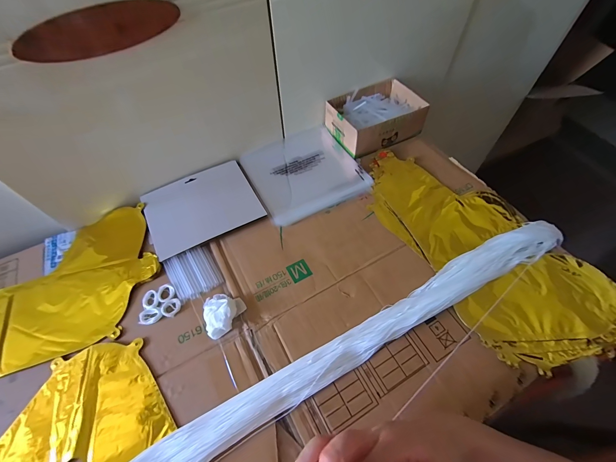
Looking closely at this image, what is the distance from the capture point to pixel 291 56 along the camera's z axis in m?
0.62

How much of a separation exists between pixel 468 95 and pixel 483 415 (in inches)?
40.68

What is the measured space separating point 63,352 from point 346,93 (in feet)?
2.25

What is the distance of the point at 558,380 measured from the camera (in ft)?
2.07

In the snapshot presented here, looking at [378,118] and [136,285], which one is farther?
[378,118]

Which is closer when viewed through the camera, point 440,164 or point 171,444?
point 171,444

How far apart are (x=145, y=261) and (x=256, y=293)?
0.20 metres

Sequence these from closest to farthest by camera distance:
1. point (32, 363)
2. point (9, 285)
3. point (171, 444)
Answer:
point (171, 444) → point (32, 363) → point (9, 285)

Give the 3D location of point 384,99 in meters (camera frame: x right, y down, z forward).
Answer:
(0.180, -0.312, 0.675)

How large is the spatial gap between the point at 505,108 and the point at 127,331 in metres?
1.26

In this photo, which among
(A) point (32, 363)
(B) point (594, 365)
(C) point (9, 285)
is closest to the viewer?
(A) point (32, 363)

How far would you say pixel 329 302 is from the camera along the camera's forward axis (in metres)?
0.44

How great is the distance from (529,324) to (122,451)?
0.57 metres

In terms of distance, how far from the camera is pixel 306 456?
0.724ft

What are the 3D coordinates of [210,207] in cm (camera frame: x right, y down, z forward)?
(-18.5, -4.4, 54.0)

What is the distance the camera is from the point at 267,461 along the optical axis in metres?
0.34

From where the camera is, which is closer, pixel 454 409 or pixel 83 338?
pixel 454 409

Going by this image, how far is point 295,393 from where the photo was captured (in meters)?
0.36

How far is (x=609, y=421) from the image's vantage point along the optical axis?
1.01 m

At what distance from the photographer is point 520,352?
40.4cm

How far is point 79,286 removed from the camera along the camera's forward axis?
0.46m

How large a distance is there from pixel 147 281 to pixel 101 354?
11.5cm

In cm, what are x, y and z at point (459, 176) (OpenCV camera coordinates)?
(30.8, -11.0, 58.1)
